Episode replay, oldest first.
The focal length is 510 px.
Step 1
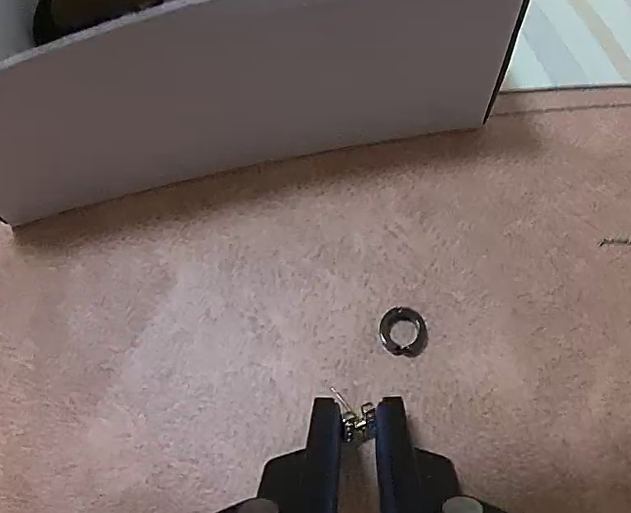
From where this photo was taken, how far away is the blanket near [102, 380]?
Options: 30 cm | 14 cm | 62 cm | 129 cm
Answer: 14 cm
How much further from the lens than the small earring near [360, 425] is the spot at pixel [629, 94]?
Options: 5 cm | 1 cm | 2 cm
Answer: 5 cm
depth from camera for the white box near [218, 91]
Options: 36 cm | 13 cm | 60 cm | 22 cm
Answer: 13 cm
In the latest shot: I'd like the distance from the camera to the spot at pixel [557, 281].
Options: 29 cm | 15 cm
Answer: 15 cm
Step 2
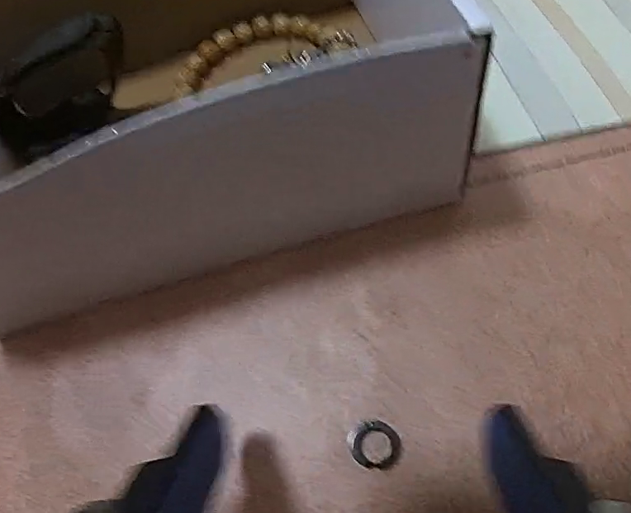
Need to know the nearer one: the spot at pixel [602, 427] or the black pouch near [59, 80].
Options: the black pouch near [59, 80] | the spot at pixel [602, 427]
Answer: the spot at pixel [602, 427]
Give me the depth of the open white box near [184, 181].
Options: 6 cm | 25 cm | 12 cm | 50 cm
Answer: 12 cm
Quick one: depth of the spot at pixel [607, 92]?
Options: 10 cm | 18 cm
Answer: 18 cm
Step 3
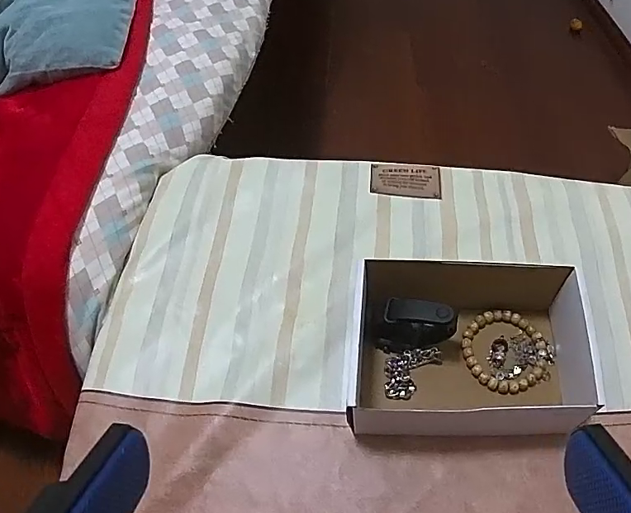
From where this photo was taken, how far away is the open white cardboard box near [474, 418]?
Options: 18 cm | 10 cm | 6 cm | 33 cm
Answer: 33 cm
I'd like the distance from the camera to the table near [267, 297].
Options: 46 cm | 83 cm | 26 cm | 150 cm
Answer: 46 cm
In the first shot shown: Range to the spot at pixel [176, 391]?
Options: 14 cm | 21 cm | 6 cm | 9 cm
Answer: 14 cm
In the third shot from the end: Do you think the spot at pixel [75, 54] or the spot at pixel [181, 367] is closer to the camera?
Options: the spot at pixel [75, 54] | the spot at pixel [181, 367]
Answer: the spot at pixel [75, 54]
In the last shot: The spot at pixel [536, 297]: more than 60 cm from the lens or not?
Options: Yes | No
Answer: No
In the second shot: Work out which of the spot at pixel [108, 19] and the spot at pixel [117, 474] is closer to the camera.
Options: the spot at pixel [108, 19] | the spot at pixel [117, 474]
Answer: the spot at pixel [117, 474]
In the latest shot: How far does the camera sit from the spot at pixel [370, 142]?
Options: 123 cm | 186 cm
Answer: 123 cm
